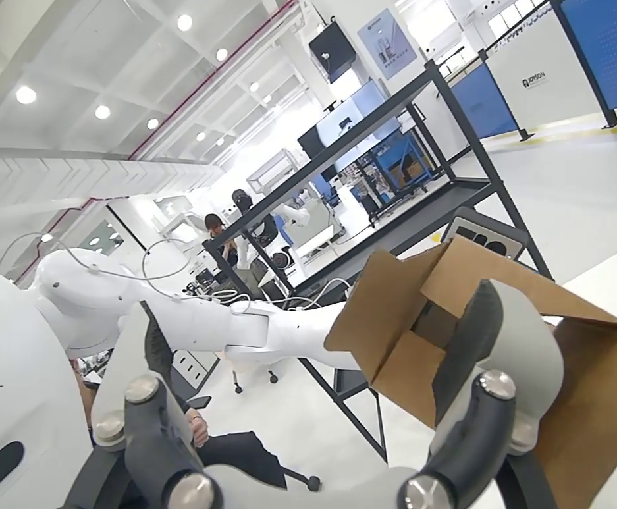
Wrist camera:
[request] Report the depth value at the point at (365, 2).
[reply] I'd say 306 centimetres.
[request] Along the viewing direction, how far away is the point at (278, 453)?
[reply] Close to 150 centimetres.
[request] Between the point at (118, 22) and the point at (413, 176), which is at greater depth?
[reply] the point at (118, 22)
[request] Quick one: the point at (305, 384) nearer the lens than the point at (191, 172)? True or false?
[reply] true
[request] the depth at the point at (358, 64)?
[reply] Around 342 centimetres.
